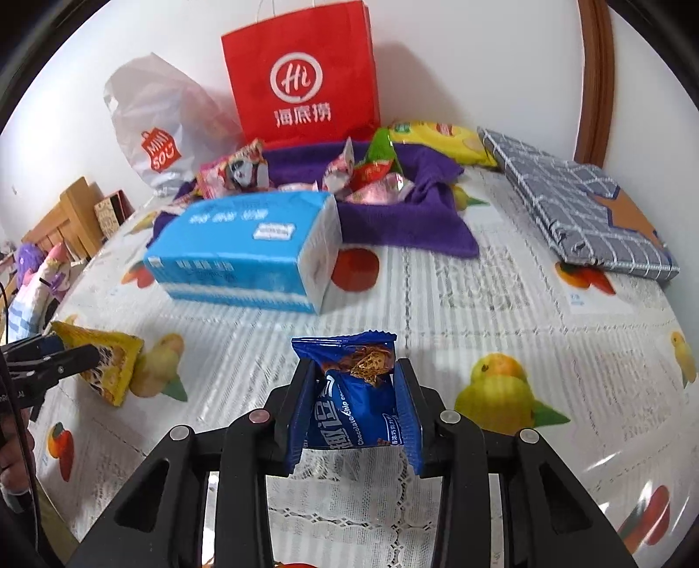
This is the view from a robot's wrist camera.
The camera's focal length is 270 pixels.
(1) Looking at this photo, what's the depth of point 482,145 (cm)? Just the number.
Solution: 35.0
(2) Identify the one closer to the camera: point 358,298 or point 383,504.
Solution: point 383,504
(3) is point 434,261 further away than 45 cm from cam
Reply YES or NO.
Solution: NO
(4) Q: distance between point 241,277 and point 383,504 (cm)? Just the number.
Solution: 15.8
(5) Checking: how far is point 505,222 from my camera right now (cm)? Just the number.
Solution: 24.7
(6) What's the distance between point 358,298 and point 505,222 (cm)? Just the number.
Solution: 18.4
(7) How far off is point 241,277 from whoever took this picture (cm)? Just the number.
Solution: 16.7
